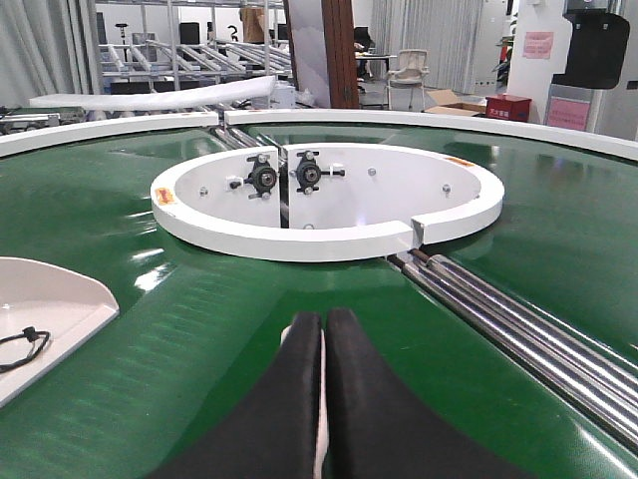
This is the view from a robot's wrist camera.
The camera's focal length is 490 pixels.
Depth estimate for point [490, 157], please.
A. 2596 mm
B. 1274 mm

B.

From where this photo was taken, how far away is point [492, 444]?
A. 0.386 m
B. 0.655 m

A.

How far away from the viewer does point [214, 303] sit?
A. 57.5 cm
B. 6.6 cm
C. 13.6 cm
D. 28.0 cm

A.

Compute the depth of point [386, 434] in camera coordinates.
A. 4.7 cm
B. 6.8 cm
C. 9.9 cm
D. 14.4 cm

B.

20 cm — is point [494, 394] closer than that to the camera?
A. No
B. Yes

A.

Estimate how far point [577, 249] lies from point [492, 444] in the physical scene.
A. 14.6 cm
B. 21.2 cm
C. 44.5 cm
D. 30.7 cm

C.

